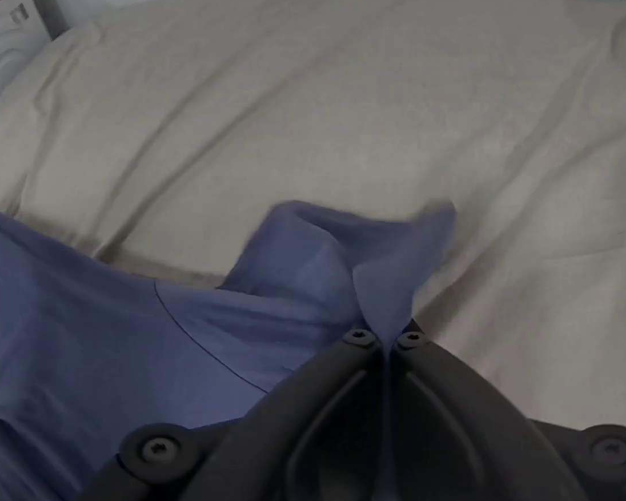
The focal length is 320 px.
- the point at x=253, y=67 z-depth (inches): 15.1
- the point at x=579, y=45 distance from viewpoint (inches): 11.1
- camera distance the point at x=307, y=107 minus the point at x=462, y=309 (inches): 4.7
- depth at the point at x=576, y=188 (inches): 8.2
- the point at x=436, y=271 camera distance (inches): 8.6
- real distance the point at x=149, y=359 to the point at x=307, y=107 (inches): 10.9
- the point at x=149, y=359 depth value (inches): 8.2
